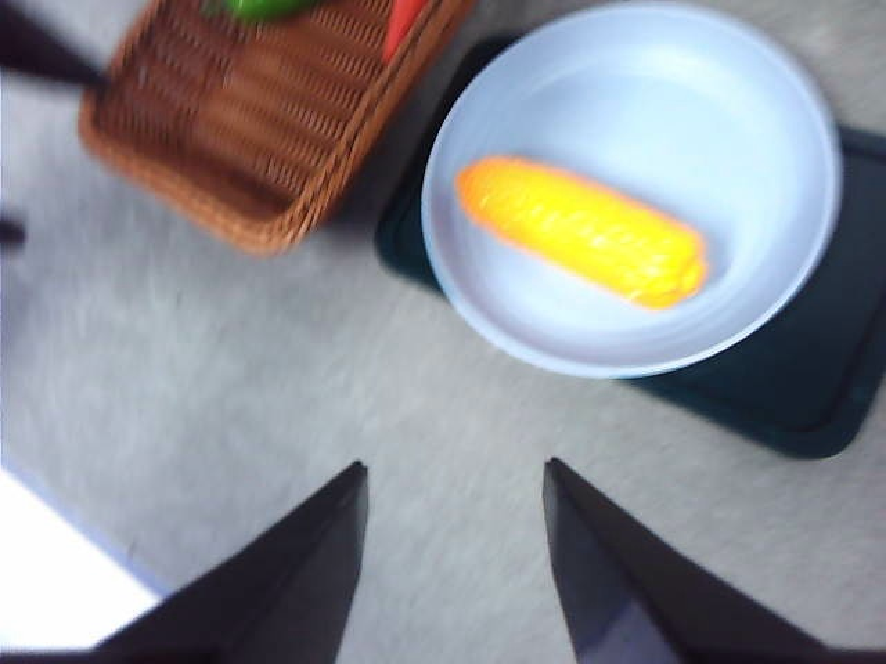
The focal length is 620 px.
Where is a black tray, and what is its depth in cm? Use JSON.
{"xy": [798, 383], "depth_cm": 29.5}
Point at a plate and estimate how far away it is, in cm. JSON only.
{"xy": [669, 103], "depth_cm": 34.0}
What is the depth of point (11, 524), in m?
0.41
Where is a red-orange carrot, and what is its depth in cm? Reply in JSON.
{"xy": [398, 26], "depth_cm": 35.5}
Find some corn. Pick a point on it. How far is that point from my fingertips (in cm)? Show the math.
Where the fingertips would meet: pixel (459, 479), depth ≈ 12.3 cm
Corn: pixel (598, 234), depth ≈ 30.3 cm
Forward = object depth - fingertip depth = 30.3 - 12.3 = 18.0 cm
Right of the fingertips ≈ 6.9 cm
Down from the fingertips ≈ -7.6 cm
Distance = √(forward² + right² + down²) = √(18.0² + 6.9² + (-7.6)²) = 20.7 cm
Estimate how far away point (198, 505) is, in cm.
37.7
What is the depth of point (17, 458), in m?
0.42
